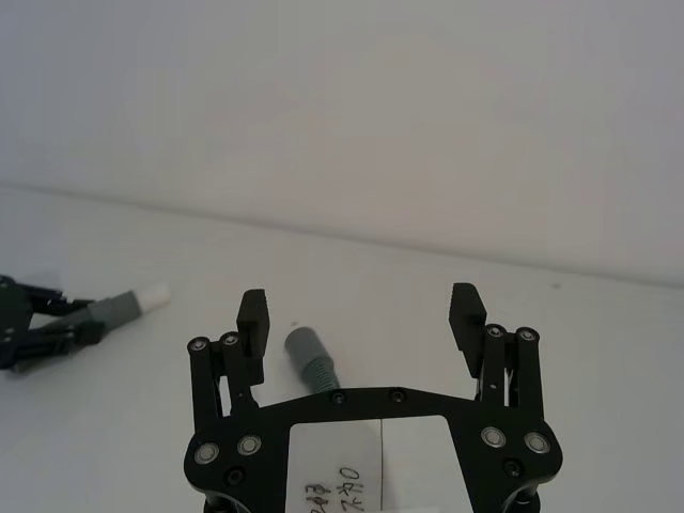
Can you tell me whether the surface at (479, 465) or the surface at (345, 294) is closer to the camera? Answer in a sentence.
Depth-wise, of the surface at (479, 465) and the surface at (345, 294), the nearer is the surface at (479, 465).
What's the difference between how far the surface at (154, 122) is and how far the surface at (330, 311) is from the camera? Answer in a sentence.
Compared with the surface at (330, 311), the surface at (154, 122) is farther from the lens by 6.2 cm.
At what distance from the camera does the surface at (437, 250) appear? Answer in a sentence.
Along the camera's viewing axis, the surface at (437, 250) is 49.3 cm out.
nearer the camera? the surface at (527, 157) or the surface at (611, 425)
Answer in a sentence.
Between the surface at (527, 157) and the surface at (611, 425), the one closer to the camera is the surface at (611, 425).
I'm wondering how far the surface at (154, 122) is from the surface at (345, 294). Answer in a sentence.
The distance from the surface at (345, 294) to the surface at (154, 122) is 28.6 cm.
